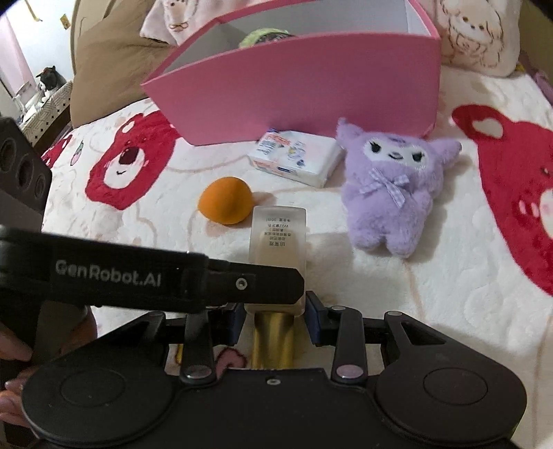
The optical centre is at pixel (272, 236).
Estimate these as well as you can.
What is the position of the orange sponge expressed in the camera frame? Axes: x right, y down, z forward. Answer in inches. (-1.5, -1.2, 7.7)
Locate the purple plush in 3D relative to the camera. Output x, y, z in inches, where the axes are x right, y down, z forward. (2.8, -1.3, 5.7)
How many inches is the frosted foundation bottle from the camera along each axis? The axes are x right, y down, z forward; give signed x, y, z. (0.1, 0.1, 5.3)
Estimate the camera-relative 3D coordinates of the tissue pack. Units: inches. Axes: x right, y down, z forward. (0.7, -2.7, 8.2)
